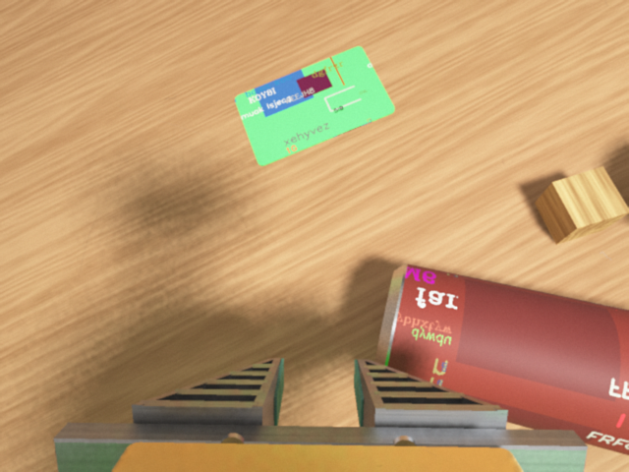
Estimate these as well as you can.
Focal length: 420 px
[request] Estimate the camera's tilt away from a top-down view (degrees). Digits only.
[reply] 21
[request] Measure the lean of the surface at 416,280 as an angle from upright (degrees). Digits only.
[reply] 53
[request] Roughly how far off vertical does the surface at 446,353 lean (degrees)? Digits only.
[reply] 71
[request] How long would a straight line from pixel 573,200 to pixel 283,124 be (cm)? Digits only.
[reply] 15.7
